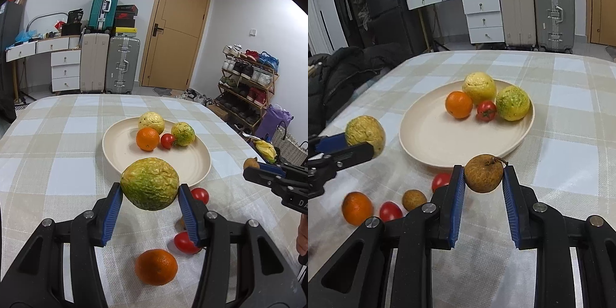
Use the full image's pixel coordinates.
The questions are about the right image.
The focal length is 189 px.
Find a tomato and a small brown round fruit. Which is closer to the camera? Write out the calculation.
Tomato: pixel (487, 111), depth ≈ 26.0 cm
Small brown round fruit: pixel (484, 173), depth ≈ 10.8 cm
Depths: 10.8 < 26.0
Answer: small brown round fruit
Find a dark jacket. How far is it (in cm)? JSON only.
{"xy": [351, 79], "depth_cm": 65.4}
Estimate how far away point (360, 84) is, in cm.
71.4
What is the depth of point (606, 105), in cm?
27.4
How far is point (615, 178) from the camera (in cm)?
17.4
